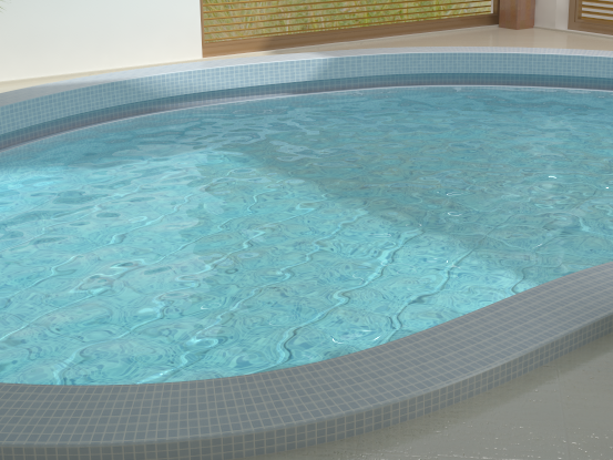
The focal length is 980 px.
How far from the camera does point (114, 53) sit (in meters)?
8.89

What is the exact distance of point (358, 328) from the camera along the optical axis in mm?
4297

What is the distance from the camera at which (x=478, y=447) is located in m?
2.90

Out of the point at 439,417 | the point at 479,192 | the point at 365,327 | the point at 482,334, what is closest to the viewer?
the point at 439,417

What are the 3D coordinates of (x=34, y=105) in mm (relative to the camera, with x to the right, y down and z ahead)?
(-2023, -933, 7468)

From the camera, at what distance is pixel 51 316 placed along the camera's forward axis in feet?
14.8

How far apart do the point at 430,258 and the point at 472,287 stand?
423 millimetres

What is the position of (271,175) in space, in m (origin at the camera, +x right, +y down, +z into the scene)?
(-0.23, -0.36, 6.58)

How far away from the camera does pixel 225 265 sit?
504cm

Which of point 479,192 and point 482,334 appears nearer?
point 482,334

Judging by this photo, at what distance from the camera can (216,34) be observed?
668 inches

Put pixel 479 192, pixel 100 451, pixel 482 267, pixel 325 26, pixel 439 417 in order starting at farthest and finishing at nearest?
pixel 325 26
pixel 479 192
pixel 482 267
pixel 439 417
pixel 100 451

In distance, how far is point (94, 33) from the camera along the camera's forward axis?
344 inches

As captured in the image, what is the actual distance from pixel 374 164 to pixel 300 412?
3.98 meters

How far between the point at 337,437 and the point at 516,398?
62 centimetres

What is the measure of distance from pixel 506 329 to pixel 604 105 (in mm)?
5590

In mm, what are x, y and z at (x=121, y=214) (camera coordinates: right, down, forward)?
(-1079, -95, 5854)

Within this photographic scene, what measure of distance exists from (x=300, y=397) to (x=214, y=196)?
3229 millimetres

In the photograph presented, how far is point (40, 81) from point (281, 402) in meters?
6.16

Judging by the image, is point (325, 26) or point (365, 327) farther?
point (325, 26)

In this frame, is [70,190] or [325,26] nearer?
[70,190]

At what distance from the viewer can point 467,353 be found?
3300 mm

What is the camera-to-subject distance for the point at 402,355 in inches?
130
